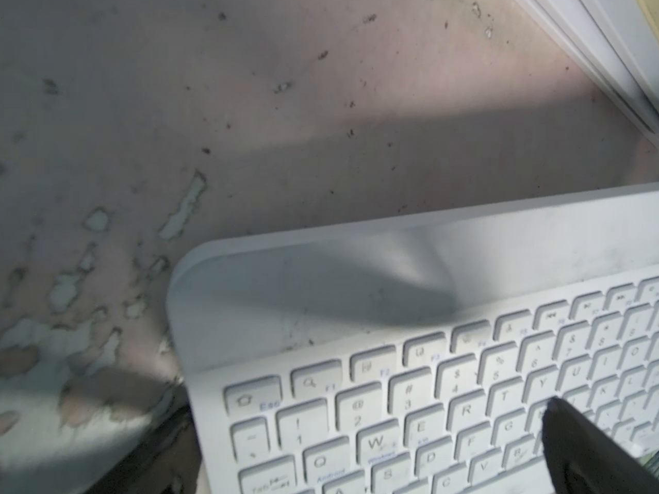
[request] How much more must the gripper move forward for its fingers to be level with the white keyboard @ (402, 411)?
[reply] About 0.3 inches
